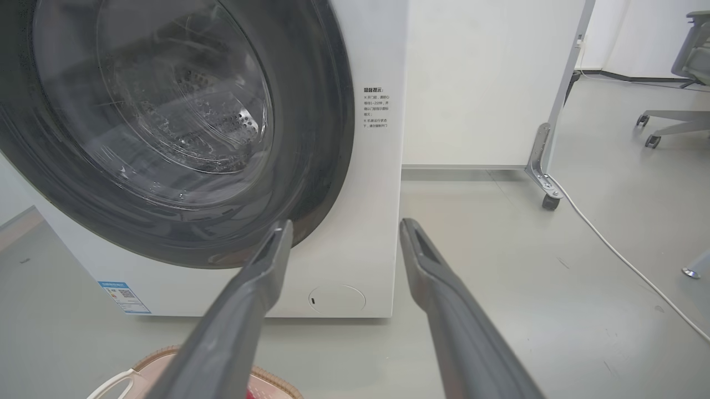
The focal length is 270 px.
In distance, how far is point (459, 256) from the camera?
0.715m

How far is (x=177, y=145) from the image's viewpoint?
1.292 ft

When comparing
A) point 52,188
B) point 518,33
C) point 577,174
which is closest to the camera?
point 52,188

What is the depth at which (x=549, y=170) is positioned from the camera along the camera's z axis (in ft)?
3.511

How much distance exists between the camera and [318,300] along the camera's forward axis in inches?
19.94

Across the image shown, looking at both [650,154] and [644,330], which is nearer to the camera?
[644,330]

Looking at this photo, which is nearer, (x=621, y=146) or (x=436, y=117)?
(x=436, y=117)

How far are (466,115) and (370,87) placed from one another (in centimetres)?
69.7

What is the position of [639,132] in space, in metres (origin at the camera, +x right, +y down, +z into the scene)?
(1.500, -0.347, 1.348)

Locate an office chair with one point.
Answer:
[684, 116]

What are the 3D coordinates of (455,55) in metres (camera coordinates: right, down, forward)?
(0.297, -0.417, 0.781)

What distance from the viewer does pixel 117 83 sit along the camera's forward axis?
35.0cm

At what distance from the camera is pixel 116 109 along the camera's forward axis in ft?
1.198

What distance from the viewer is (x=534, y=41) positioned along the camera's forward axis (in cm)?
75.0

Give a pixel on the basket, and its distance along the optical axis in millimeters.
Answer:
(161, 354), 391 millimeters

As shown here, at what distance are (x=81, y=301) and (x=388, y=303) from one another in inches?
29.59

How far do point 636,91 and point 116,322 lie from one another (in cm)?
328.0

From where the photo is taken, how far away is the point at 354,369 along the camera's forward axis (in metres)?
0.490

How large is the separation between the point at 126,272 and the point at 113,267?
2.3 cm
